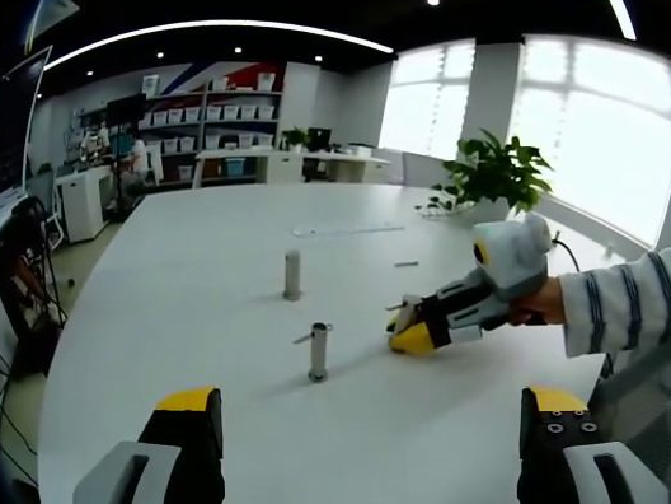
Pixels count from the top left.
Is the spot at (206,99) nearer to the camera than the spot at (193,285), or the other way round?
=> spot at (193,285)
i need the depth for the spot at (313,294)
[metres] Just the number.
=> 0.37
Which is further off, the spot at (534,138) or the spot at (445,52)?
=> spot at (445,52)
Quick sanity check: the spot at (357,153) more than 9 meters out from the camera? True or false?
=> false
